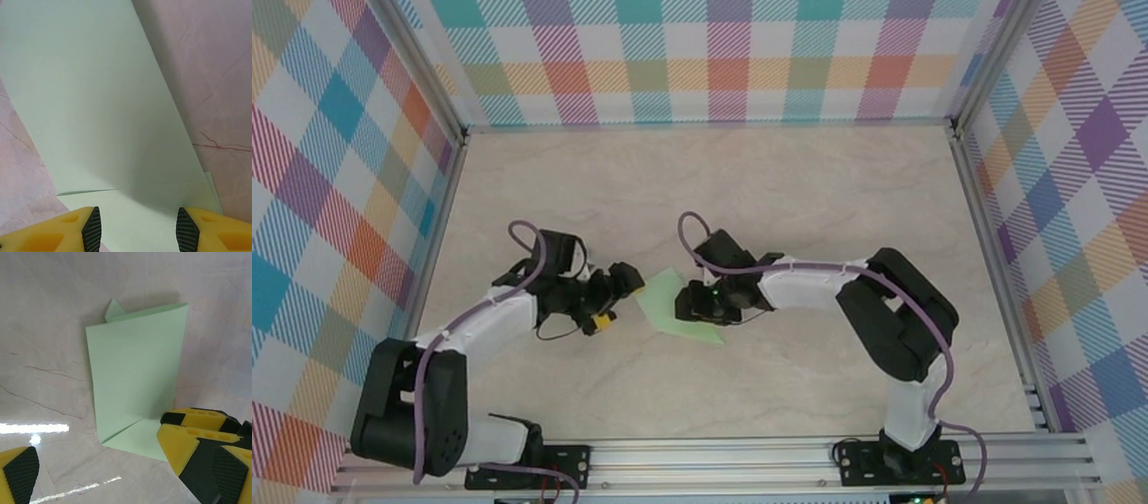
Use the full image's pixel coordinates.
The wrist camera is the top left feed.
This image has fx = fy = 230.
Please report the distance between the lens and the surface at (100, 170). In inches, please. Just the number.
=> 4.4
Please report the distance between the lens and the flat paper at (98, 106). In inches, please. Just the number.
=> 4.1
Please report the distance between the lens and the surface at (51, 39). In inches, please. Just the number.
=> 4.4
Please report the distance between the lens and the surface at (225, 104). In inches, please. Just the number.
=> 2.8
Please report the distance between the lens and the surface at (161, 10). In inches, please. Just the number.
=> 3.0
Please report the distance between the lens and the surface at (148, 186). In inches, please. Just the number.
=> 3.8
